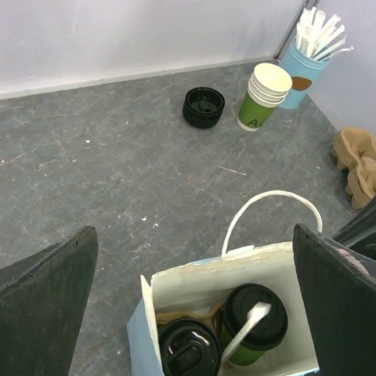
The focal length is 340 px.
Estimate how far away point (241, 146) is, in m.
0.792
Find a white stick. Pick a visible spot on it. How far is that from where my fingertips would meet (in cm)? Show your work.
Where the fingertips would meet: at (193, 231), depth ≈ 14.9 cm
White stick: at (250, 324), depth ≈ 41.4 cm
Ahead = object depth − fingertip depth = 41.4 − 14.9 = 26.5 cm
Right of the fingertips ≈ 6.6 cm
Down from the fingertips ≈ 14.8 cm
Straight-line distance = √(ahead² + right² + down²) = √(26.5² + 6.6² + 14.8²) = 31.1 cm
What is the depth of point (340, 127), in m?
0.936
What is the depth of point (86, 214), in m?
0.604
